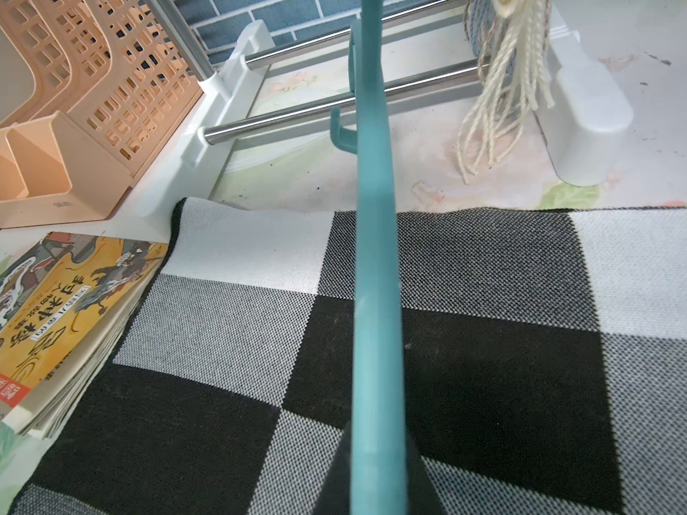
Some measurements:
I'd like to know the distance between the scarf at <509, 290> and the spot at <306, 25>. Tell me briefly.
About 562 millimeters.
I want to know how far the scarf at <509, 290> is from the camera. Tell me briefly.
Its depth is about 172 millimeters.
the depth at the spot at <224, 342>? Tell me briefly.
Depth: 215 millimeters.
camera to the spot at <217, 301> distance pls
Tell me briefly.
238 millimeters, roughly.
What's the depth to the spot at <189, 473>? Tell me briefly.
Maybe 174 millimeters.
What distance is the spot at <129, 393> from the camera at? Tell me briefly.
Approximately 219 millimeters.
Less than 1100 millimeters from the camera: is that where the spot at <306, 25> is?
yes
